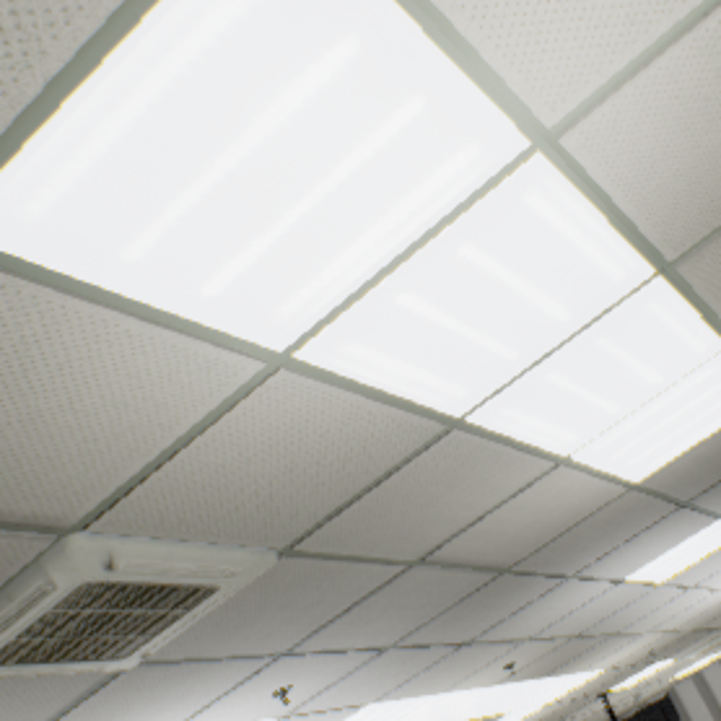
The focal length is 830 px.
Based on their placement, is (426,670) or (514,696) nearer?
(426,670)

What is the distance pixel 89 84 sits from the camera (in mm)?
1627

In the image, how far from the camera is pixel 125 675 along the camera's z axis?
4.18 metres

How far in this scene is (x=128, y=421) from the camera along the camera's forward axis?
8.30 feet

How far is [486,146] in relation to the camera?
2.08 metres

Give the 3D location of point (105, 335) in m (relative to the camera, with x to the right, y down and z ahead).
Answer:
(-0.62, -0.06, 2.20)

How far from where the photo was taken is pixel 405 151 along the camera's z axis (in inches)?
79.2

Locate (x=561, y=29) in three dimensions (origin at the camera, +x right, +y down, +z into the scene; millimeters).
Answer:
(468, -763, 1854)

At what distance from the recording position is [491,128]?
2.04 metres

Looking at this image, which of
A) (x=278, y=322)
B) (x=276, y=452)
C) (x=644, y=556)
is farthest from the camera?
(x=644, y=556)

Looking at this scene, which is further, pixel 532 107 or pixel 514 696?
pixel 514 696

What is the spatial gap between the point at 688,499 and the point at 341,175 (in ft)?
14.3

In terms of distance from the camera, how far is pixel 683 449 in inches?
180

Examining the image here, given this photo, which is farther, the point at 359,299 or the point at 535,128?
the point at 359,299

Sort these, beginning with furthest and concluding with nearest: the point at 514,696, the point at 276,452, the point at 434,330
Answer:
the point at 514,696
the point at 276,452
the point at 434,330

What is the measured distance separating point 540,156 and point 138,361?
1.21m

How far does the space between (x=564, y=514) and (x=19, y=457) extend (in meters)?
3.13

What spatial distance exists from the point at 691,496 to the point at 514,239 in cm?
371

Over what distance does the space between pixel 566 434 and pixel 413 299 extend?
158 centimetres

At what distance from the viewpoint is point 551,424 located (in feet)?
11.8

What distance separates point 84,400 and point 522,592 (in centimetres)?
415

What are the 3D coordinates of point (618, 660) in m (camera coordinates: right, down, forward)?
(3.29, 3.79, 10.19)

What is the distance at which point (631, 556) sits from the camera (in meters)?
6.12
